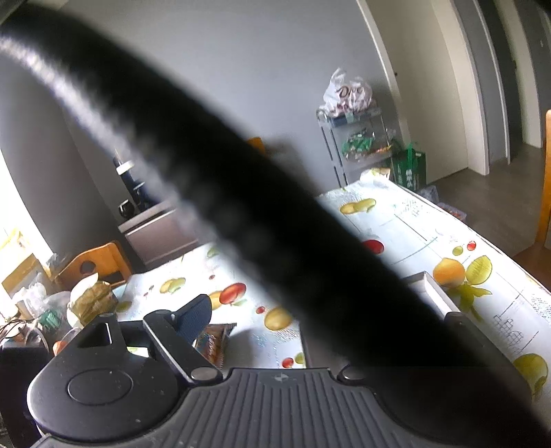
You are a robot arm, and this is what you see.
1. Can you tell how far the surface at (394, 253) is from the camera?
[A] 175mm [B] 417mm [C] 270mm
B
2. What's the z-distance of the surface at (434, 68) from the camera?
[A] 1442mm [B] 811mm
A
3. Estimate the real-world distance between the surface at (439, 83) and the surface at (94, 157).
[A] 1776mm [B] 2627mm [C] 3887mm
B
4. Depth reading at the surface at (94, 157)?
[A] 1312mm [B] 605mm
A
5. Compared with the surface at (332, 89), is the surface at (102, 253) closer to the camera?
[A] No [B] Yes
B
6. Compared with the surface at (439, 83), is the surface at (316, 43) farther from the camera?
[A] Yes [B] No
B
